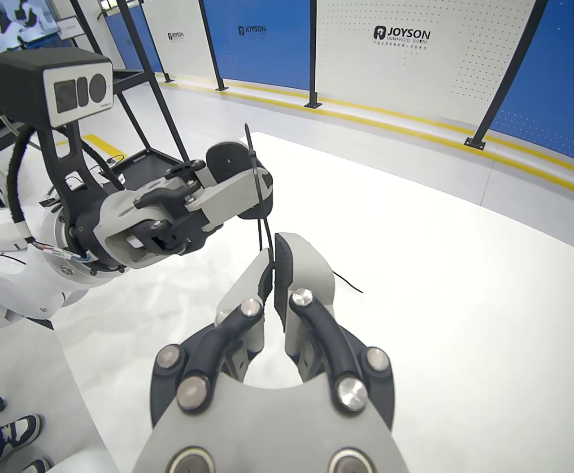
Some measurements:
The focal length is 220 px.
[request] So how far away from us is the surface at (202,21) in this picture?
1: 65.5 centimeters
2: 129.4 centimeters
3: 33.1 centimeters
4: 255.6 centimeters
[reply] 4: 255.6 centimeters
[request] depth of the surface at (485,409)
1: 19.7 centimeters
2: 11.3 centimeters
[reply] 1: 19.7 centimeters
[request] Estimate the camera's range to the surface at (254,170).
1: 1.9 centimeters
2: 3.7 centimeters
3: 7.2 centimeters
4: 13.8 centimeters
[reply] 4: 13.8 centimeters
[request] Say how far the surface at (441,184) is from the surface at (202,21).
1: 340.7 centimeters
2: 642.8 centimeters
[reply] 1: 340.7 centimeters
